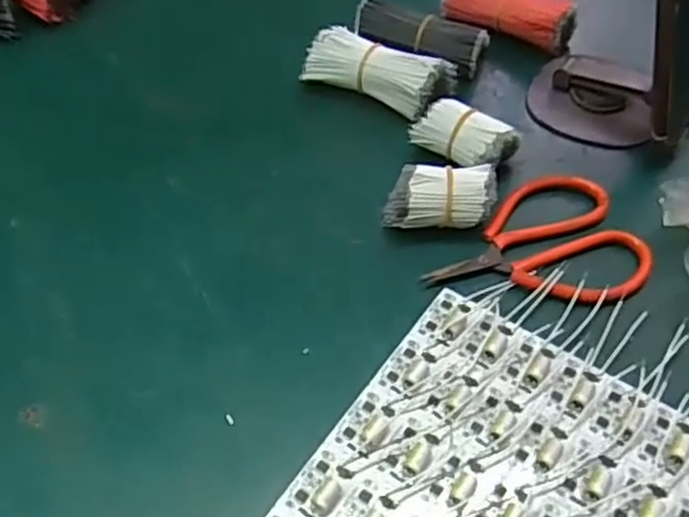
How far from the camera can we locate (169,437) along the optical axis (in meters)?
0.316

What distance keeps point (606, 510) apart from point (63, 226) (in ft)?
1.021

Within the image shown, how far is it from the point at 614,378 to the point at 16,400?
280 mm

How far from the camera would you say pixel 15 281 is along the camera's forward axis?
1.220 feet

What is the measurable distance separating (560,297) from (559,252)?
0.027 metres

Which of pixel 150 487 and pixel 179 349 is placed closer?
pixel 150 487

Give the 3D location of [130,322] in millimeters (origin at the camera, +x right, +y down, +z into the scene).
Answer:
(-108, 32, 356)

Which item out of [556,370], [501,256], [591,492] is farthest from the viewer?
[501,256]

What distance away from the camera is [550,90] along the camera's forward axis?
453 millimetres

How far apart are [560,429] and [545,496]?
0.105 ft

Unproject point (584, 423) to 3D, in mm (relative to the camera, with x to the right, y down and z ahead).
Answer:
(107, 74, 314)

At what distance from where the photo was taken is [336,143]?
43.6 cm

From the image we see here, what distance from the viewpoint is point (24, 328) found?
0.353 meters

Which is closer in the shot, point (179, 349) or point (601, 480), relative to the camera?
point (601, 480)

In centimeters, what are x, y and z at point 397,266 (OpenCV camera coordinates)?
(2.8, 0.5, 37.5)

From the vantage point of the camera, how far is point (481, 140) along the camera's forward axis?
39.0 centimetres

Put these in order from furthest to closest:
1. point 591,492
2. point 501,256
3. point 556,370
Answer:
point 501,256
point 556,370
point 591,492

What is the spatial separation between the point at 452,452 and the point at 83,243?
227 millimetres

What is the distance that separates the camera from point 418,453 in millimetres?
301

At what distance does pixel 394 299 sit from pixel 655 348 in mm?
127

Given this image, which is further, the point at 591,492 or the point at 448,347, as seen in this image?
the point at 448,347

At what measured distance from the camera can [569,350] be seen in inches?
13.27

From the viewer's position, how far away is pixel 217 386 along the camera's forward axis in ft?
1.084
